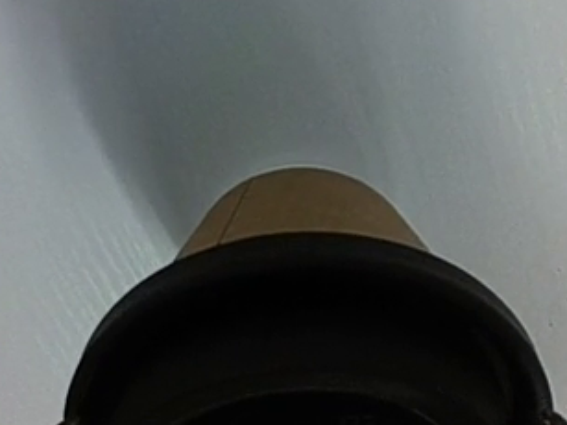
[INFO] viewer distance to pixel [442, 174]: 18 centimetres.
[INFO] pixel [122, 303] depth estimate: 10 centimetres.
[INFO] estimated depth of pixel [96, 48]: 17 centimetres.
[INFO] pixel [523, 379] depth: 9 centimetres.
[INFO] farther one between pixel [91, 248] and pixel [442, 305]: Pixel [91, 248].
